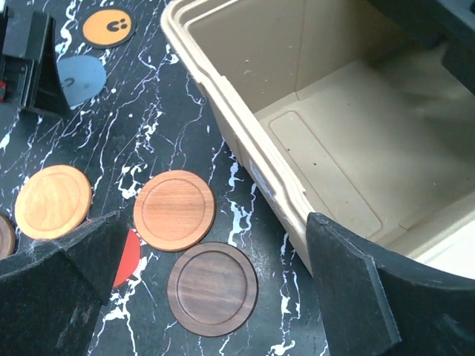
Q: Hit the grey-blue coaster at (80, 68) from its left side, as seen in the image: would it move toward the picture's middle?
A: yes
Q: Which side of the grey-blue coaster at (80, 68) do I nudge, left or right, so it ends up farther from the middle of the image?
A: right
